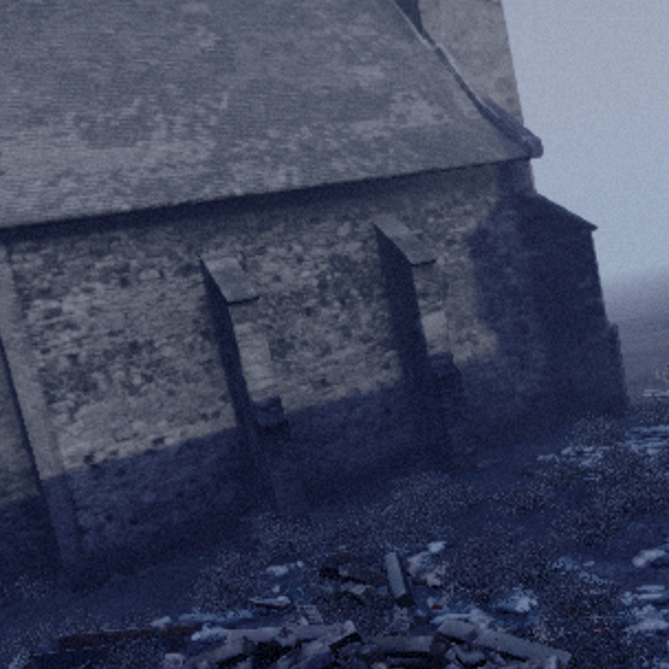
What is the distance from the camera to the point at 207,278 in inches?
571

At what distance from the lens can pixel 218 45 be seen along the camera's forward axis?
18.1 m

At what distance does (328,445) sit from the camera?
51.2ft

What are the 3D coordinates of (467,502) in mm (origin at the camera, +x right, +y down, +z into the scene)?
(2430, 3142, 12838)

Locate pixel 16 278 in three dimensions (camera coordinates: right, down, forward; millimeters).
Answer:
(-5931, -998, 12999)

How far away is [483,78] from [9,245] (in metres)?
14.7

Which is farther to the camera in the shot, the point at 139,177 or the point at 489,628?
the point at 139,177

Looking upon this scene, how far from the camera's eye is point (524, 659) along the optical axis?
6373mm

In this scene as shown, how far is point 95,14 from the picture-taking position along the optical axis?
1742 centimetres

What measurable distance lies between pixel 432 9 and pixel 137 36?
27.9 ft

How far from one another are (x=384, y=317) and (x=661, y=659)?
10971 millimetres

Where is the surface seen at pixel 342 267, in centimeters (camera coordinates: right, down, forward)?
(13, -144, 1625)

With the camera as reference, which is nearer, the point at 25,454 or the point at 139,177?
the point at 25,454

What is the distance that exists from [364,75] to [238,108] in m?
3.94

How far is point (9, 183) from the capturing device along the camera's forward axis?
1347 cm

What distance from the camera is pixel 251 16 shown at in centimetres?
1921

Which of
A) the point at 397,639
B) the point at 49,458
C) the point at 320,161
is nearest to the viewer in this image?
the point at 397,639

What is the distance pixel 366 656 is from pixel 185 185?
10.6m

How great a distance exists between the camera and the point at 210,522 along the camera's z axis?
14.1 meters

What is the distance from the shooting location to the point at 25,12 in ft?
54.9

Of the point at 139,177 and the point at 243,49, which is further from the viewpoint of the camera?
the point at 243,49

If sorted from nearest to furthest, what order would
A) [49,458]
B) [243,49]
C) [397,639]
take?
[397,639] → [49,458] → [243,49]

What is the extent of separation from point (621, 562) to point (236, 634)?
5036 mm
